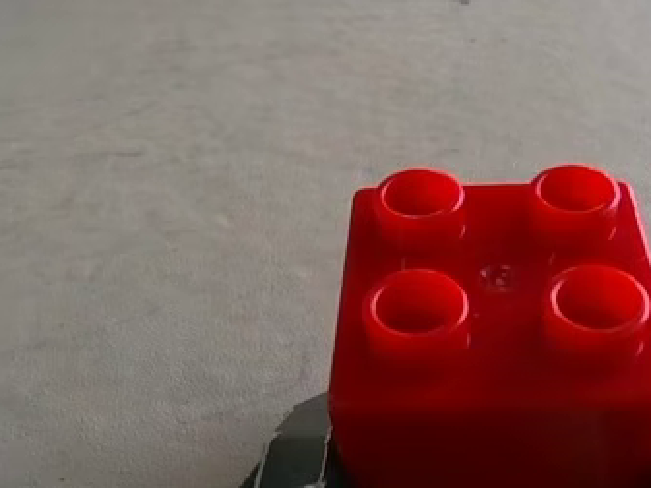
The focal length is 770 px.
**Point to the red cube.**
502,388

**Compute the depth of the spot at pixel 252,366 in camera coordinates. [cm] A rough figure will do.**
12 cm

